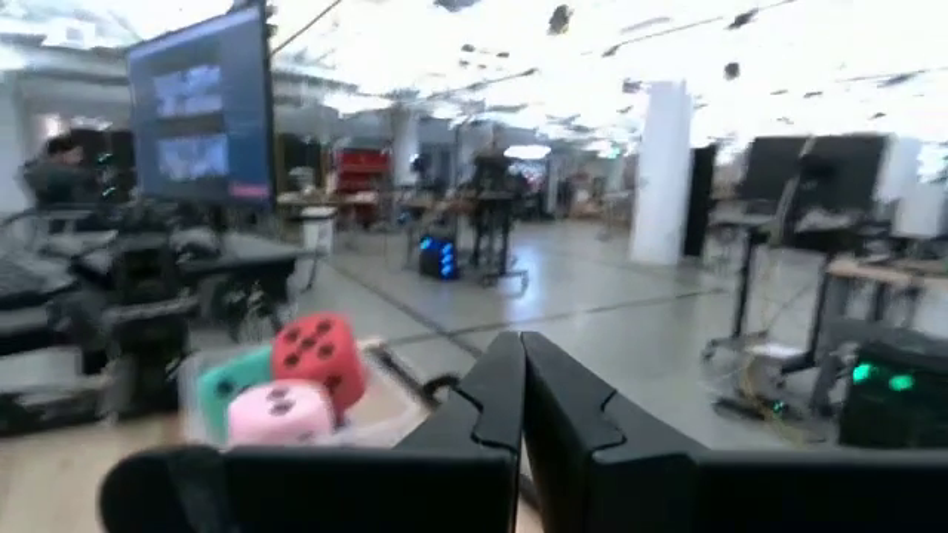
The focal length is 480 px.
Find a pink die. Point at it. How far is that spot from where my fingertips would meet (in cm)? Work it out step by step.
Where the fingertips would meet: pixel (520, 350), depth ≈ 10.9 cm
Pink die: pixel (282, 415), depth ≈ 39.1 cm
Ahead = object depth - fingertip depth = 39.1 - 10.9 = 28.2 cm
Right of the fingertips ≈ -16.8 cm
Down from the fingertips ≈ 10.2 cm
Straight-line distance = sqrt(ahead^2 + right^2 + down^2) = sqrt(28.2^2 + (-16.8)^2 + 10.2^2) = 34.4 cm
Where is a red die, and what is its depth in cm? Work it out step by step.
Pixel: (314, 345)
Edges: (280, 332), (365, 378)
Apparent size = sqrt((365 - 280)^2 + (378 - 332)^2) = 97 px
Real size ≈ 10.0 cm
Distance = focal length * real size / apparent size = 480 * 10.0 / 97 = 49.5 cm
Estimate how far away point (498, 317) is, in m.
4.046
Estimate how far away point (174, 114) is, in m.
1.217
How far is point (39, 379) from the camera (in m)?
0.874
